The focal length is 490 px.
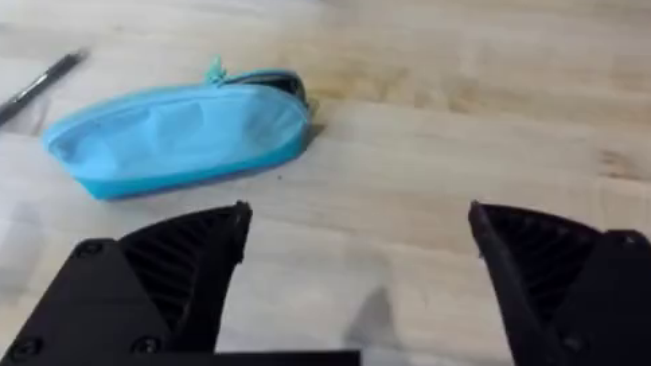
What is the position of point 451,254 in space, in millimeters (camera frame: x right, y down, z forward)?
(109, 62, 421)

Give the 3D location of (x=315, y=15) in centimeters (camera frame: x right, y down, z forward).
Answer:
(-1.0, -18.2, 53.1)

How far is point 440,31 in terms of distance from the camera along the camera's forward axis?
0.501 meters

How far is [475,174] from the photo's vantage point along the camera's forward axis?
0.441m

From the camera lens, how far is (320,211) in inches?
17.88

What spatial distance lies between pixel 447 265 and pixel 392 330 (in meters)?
0.072

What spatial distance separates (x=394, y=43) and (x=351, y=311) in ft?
0.891

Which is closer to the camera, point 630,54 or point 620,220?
point 620,220

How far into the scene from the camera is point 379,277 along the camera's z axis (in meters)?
0.426

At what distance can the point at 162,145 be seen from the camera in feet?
1.436

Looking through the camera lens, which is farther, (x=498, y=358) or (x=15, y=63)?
(x=15, y=63)

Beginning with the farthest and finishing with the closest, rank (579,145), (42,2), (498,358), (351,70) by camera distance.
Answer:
(42,2), (351,70), (579,145), (498,358)

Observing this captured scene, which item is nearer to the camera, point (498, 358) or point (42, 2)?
point (498, 358)

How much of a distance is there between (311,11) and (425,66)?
0.143 metres

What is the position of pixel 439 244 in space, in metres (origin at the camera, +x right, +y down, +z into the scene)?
(0.099, 0.053, 0.426)

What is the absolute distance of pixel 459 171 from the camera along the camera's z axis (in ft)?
1.459

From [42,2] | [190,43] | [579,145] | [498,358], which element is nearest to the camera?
[498,358]

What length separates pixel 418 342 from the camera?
0.404 metres

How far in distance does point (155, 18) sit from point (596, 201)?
0.495m

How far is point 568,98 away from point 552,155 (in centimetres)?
6.2

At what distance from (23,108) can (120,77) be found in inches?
4.33

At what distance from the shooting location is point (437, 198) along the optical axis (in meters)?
0.440

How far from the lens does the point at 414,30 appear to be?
506 millimetres
